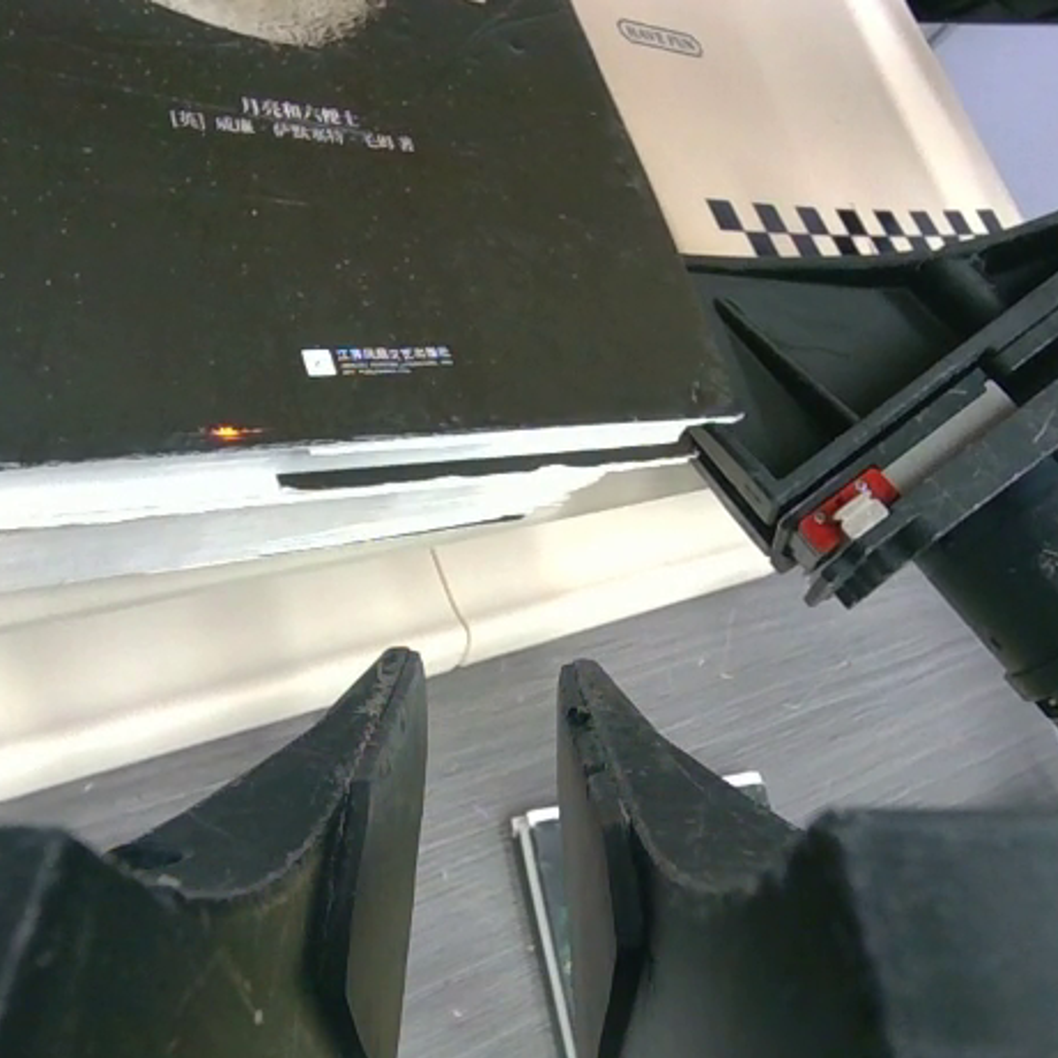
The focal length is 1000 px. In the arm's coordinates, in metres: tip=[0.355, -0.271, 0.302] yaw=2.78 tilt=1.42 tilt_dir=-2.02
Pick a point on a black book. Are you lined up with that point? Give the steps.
Black book: at (189, 251)
Where the gripper would land if it went straight down: (487, 676)
Offset right in the image ~ -0.055 m
Offset up in the image ~ 0.050 m
Image right, in the arm's axes = (cos(yaw), sin(yaw)) = (cos(2.78), sin(2.78)) = (-0.935, 0.354)
Image up, in the arm's axes = (-sin(yaw), cos(yaw)) = (-0.354, -0.935)
Move = offset right * image right + offset up * image up = -0.055 * (-0.935, 0.354) + 0.050 * (-0.354, -0.935) = (0.034, -0.066) m
Goal = tip + move = (0.355, -0.271) + (0.034, -0.066) = (0.389, -0.337) m
Distance to move = sqrt(0.034**2 + (-0.066)**2) = 0.074 m
Lined up (within 0.02 m)? 0.074 >= 0.02, so no
